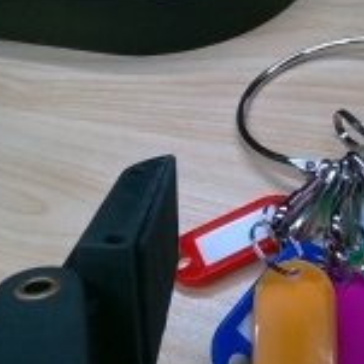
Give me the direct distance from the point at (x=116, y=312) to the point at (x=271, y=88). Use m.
0.164 m
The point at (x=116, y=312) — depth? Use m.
0.076 m
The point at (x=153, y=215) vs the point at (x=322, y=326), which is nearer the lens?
the point at (x=153, y=215)
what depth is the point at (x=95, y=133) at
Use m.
0.225 m
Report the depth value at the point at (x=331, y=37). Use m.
0.238 m
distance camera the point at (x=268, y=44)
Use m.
0.243 m
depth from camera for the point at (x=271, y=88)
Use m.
0.221 m
